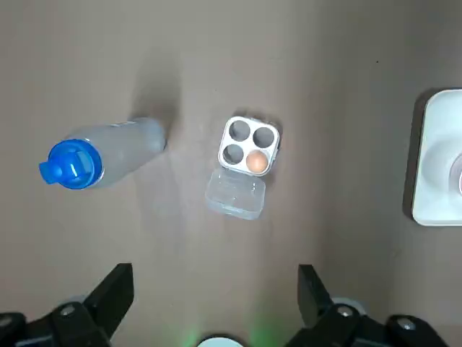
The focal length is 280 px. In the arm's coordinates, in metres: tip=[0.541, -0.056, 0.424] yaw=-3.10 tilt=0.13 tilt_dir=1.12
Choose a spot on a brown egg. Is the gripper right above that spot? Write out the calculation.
Brown egg: pixel (257, 160)
Going straight down, the gripper lands at: (243, 155)
Offset right in the picture ≈ 0.026 m
Offset up in the picture ≈ -0.007 m
Picture right, in the arm's axes = (cos(yaw), sin(yaw)) = (cos(-3.10), sin(-3.10)) = (-0.999, -0.042)
Picture up, in the arm's axes = (-sin(yaw), cos(yaw)) = (0.042, -0.999)
Move = offset right × picture right + offset up × picture up = 0.026 × (-0.999, -0.042) + (-0.007) × (0.042, -0.999) = (-0.026, 0.006) m
Target = tip + move = (0.541, -0.056) + (-0.026, 0.006) = (0.515, -0.050) m
Distance to move = √((-0.026)² + 0.006²) = 0.027 m
Lined up (within 0.02 m)? 0.027 ≥ 0.02, so no
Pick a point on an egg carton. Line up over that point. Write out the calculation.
Egg carton: pixel (246, 135)
Going straight down, the gripper lands at: (243, 155)
Offset right in the picture ≈ 0.006 m
Offset up in the picture ≈ 0.037 m
Picture right, in the arm's axes = (cos(yaw), sin(yaw)) = (cos(-3.10), sin(-3.10)) = (-0.999, -0.042)
Picture up, in the arm's axes = (-sin(yaw), cos(yaw)) = (0.042, -0.999)
Move = offset right × picture right + offset up × picture up = 0.006 × (-0.999, -0.042) + 0.037 × (0.042, -0.999) = (-0.004, -0.037) m
Target = tip + move = (0.541, -0.056) + (-0.004, -0.037) = (0.537, -0.093) m
Distance to move = √((-0.004)² + (-0.037)²) = 0.037 m
Lined up before moving (within 0.02 m)? 0.037 ≥ 0.02, so no
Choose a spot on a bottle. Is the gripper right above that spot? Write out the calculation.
Bottle: pixel (95, 155)
Going straight down, the gripper lands at: (243, 155)
Offset right in the picture ≈ -0.177 m
Offset up in the picture ≈ 0.031 m
Picture right, in the arm's axes = (cos(yaw), sin(yaw)) = (cos(-3.10), sin(-3.10)) = (-0.999, -0.042)
Picture up, in the arm's axes = (-sin(yaw), cos(yaw)) = (0.042, -0.999)
Move = offset right × picture right + offset up × picture up = -0.177 × (-0.999, -0.042) + 0.031 × (0.042, -0.999) = (0.178, -0.024) m
Target = tip + move = (0.541, -0.056) + (0.178, -0.024) = (0.719, -0.080) m
Distance to move = √(0.178² + (-0.024)²) = 0.180 m
Lined up (within 0.02 m)? 0.180 ≥ 0.02, so no
